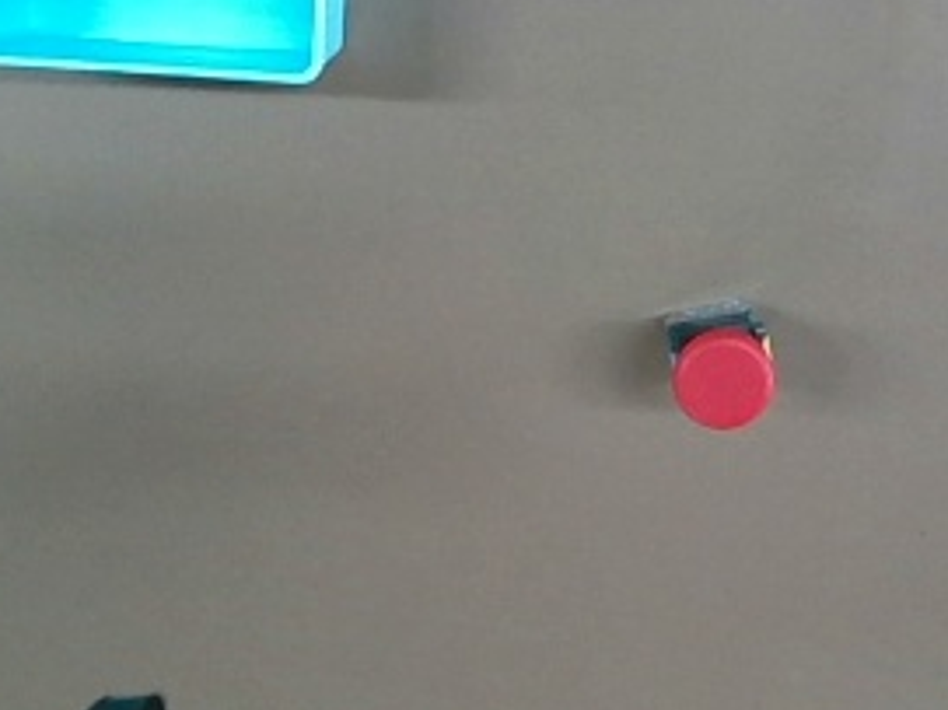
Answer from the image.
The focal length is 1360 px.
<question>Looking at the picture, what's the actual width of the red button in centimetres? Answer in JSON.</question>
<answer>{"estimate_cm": 3.8}</answer>
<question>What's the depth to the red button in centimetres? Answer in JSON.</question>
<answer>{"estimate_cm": 51.2}</answer>
